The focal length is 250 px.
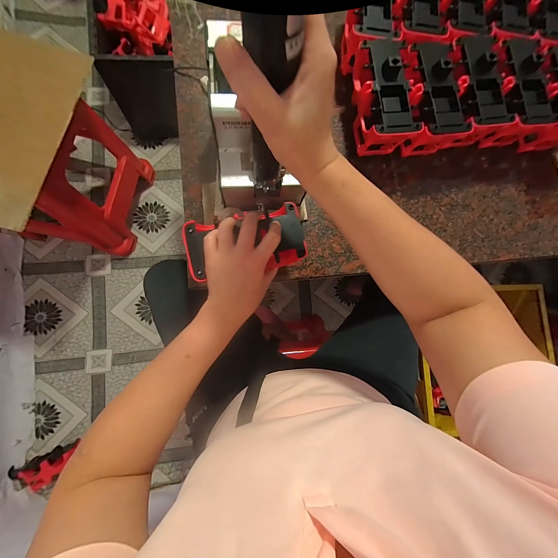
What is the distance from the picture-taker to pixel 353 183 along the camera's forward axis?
225 millimetres

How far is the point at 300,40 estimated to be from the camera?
0.508 ft

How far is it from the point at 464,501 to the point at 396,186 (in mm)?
445

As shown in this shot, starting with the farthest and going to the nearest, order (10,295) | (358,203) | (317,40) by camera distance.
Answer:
(10,295) > (358,203) > (317,40)

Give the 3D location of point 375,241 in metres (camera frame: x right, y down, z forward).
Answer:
(0.091, -0.036, 0.239)

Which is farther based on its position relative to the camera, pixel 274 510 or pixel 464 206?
pixel 464 206

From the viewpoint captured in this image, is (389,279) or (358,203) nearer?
(358,203)

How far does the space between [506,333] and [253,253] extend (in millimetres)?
257

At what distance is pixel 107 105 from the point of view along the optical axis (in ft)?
3.85

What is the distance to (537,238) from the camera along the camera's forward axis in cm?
48.3

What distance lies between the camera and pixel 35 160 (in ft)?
1.80

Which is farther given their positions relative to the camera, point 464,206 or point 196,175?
point 464,206

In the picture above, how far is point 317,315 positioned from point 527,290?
727mm

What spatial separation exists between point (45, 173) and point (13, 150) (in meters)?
0.09

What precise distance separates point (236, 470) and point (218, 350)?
0.13 metres

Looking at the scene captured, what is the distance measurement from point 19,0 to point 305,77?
78.28 inches

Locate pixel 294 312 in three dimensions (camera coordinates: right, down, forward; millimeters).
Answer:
(64, 143, 1075)

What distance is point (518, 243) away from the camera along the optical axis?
0.48 meters

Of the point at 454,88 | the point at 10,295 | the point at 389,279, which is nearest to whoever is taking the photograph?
the point at 389,279

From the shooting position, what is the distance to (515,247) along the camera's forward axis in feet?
1.56

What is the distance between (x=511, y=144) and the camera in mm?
492

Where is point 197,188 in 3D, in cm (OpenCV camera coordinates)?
(-13.8, -15.3, 43.0)

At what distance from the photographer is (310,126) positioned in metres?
0.19
